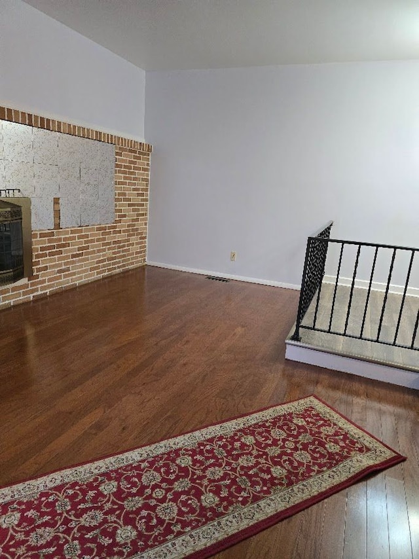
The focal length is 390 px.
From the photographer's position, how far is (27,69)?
352 centimetres

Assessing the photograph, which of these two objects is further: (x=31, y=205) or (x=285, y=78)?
(x=285, y=78)

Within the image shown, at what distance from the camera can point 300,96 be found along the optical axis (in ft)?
15.0

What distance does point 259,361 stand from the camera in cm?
287

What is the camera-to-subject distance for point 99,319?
347cm

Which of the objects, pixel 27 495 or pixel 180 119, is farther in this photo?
pixel 180 119

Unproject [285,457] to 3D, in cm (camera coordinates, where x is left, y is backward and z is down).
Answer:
(-36, -186, 85)

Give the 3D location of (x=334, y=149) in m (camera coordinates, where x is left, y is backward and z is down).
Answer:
(-1.47, -4.55, -1.52)

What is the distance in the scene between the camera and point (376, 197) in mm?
4477

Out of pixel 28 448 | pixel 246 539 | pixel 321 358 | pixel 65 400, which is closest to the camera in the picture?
pixel 246 539

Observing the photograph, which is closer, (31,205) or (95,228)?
(31,205)

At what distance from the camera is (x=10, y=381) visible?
2375 millimetres

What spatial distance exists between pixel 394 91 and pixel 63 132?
11.6 ft

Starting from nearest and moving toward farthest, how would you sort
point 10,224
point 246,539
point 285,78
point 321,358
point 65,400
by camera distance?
point 246,539 → point 65,400 → point 321,358 → point 10,224 → point 285,78

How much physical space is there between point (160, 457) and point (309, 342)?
1.54m

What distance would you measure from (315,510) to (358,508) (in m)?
0.18

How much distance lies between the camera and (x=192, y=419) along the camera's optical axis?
2.13m

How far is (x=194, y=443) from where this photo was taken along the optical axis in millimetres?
1918

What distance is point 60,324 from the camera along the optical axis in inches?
130

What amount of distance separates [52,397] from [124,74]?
13.7 ft

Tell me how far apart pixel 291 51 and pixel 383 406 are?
3.61 metres

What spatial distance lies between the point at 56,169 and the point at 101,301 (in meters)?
1.39

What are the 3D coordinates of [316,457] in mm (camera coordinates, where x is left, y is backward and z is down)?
(-516, -1875, 860)
